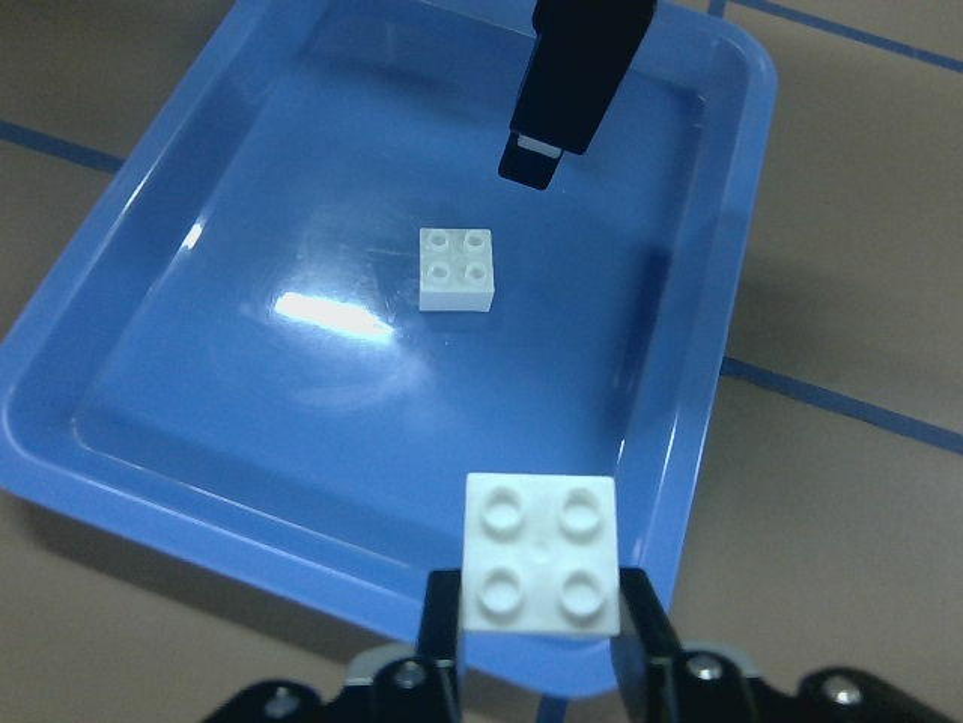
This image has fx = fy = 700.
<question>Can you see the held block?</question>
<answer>yes</answer>
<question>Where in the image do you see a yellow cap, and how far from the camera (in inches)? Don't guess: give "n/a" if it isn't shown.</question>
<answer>n/a</answer>
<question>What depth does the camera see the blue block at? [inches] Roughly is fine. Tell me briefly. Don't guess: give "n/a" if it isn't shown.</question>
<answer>n/a</answer>
